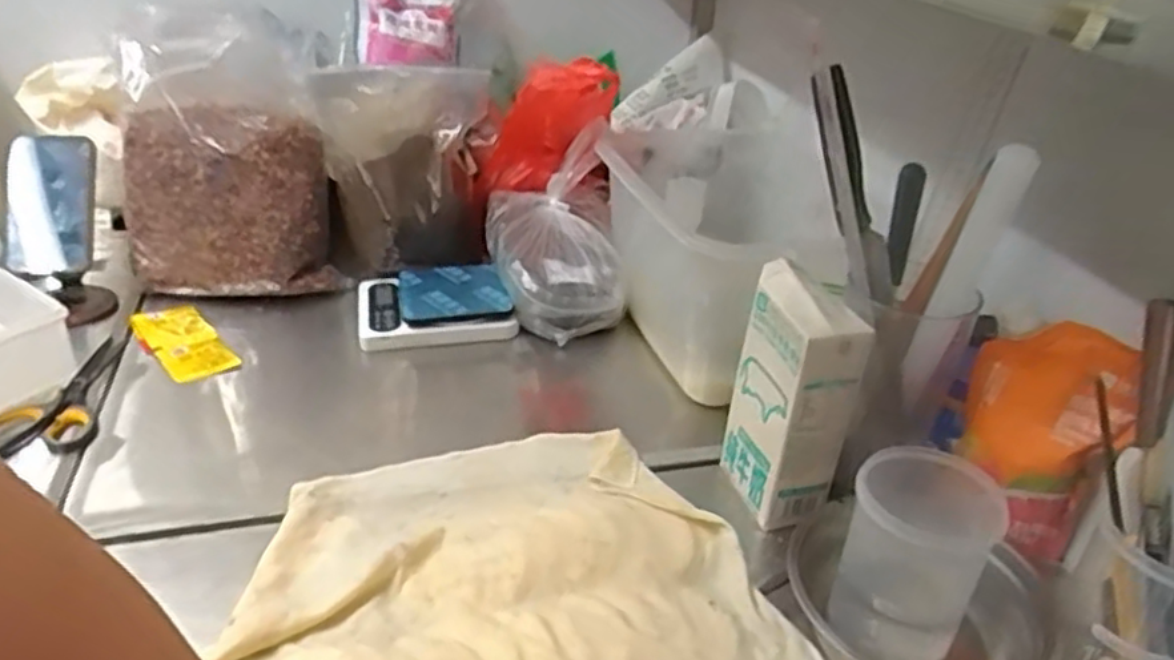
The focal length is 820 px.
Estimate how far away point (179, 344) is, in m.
0.874
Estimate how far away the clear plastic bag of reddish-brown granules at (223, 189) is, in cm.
95.1
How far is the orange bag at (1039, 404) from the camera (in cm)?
64.5
